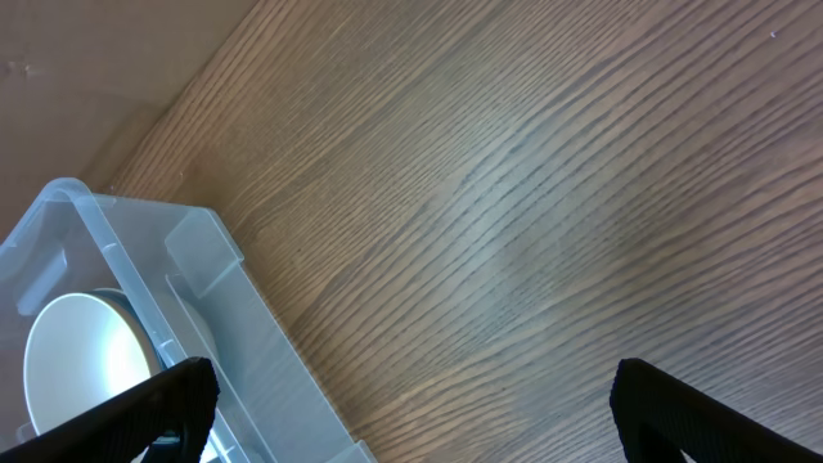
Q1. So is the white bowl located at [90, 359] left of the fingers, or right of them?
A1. left

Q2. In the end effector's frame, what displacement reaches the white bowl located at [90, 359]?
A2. 298 mm to the left, then 199 mm down, then 227 mm forward

